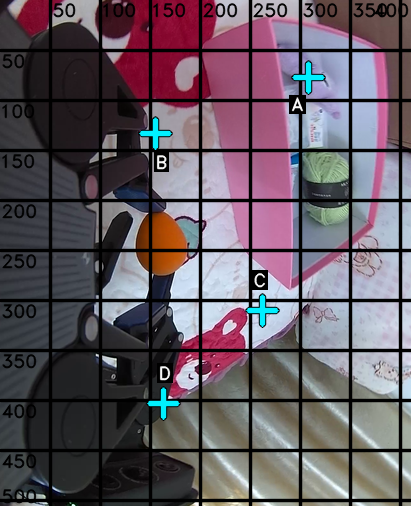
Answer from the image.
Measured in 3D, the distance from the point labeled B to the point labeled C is 38 centimetres.
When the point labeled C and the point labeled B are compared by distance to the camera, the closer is the point labeled B.
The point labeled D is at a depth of 17 centimetres.
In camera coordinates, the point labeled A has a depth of 20 centimetres.
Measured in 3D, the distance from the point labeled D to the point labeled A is 36 centimetres.
